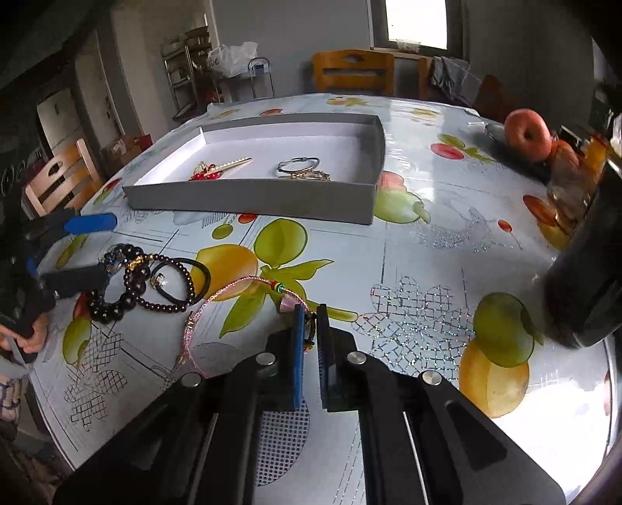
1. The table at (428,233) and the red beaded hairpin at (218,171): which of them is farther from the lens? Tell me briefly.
The farther one is the red beaded hairpin.
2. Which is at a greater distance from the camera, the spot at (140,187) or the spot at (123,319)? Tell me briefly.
The spot at (140,187) is the more distant one.
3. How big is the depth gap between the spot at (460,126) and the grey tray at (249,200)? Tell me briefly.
Just about 0.159 metres.
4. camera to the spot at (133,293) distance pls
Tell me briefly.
Roughly 0.148 metres.
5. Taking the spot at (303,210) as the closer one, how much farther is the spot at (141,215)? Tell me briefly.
Around 0.054 metres deeper.
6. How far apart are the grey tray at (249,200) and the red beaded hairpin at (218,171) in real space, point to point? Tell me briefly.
Roughly 0.103 metres in a straight line.
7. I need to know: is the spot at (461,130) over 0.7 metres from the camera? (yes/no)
no
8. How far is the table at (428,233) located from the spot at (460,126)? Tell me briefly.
Roughly 0.367 metres.
